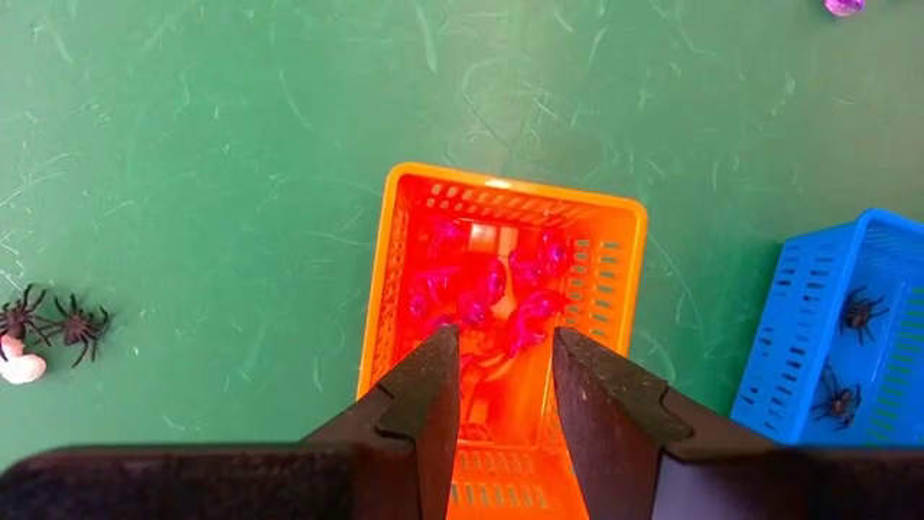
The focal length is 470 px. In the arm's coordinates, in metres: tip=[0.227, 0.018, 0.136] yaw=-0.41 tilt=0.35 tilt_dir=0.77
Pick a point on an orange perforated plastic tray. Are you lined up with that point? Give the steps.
Orange perforated plastic tray: pixel (514, 483)
Where the gripper would land: (450, 293)
Gap right in the image ≈ 0.029 m
Gap up in the image ≈ -0.092 m
Image right, in the arm's axes = (cos(yaw), sin(yaw)) = (cos(-0.41), sin(-0.41)) = (0.917, -0.399)
Image up, in the arm's axes = (-sin(yaw), cos(yaw)) = (0.399, 0.917)
Move = gap right × image right + gap up × image up = 0.029 × (0.917, -0.399) + (-0.092) × (0.399, 0.917) = (-0.010, -0.096) m
Target = tip + move = (0.227, 0.018) + (-0.010, -0.096) = (0.217, -0.078) m
Length of the move = √((-0.010)² + (-0.096)²) = 0.097 m
Lined up (within 0.02 m)? 0.097 ≥ 0.02, so no
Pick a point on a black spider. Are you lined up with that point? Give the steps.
Black spider: pixel (858, 315)
Where the gripper would land: (450, 293)
Gap right in the image ≈ 0.249 m
Gap up in the image ≈ -0.017 m
Image right, in the arm's axes = (cos(yaw), sin(yaw)) = (cos(-0.41), sin(-0.41)) = (0.917, -0.399)
Image up, in the arm's axes = (-sin(yaw), cos(yaw)) = (0.399, 0.917)
Move = gap right × image right + gap up × image up = 0.249 × (0.917, -0.399) + (-0.017) × (0.399, 0.917) = (0.222, -0.115) m
Target = tip + move = (0.227, 0.018) + (0.222, -0.115) = (0.449, -0.097) m
Length of the move = √(0.222² + (-0.115)²) = 0.250 m
Lined up (within 0.02 m)? 0.250 ≥ 0.02, so no
